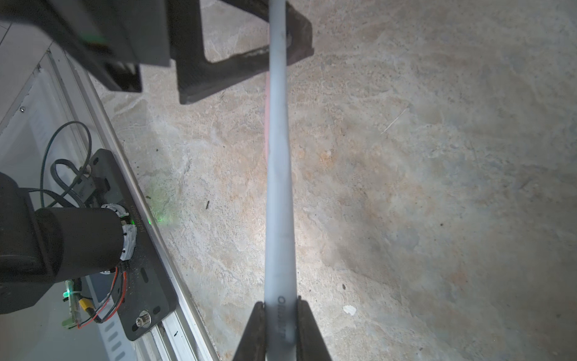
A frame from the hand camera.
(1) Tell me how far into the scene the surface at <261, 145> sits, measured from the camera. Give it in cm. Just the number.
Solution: 19.4
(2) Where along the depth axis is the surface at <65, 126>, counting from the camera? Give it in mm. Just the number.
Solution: 287
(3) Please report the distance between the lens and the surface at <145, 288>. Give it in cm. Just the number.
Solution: 20.4
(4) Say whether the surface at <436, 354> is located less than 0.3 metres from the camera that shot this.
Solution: Yes.
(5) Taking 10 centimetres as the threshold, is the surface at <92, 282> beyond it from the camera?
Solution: Yes.
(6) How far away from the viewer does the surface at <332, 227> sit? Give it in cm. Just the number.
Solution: 16.7
